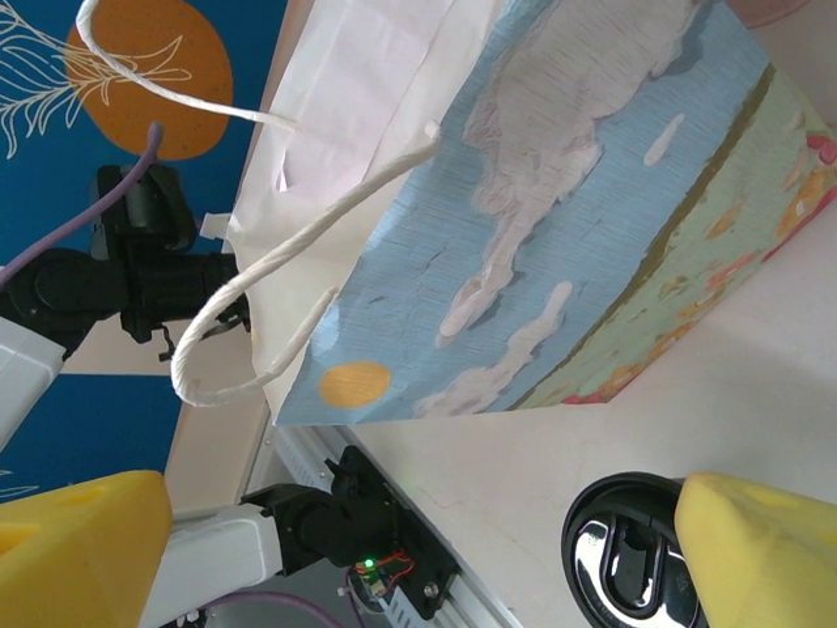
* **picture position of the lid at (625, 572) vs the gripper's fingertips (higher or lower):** lower
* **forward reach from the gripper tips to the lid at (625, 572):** 0.091 metres
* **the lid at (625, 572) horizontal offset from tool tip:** 0.096 metres right
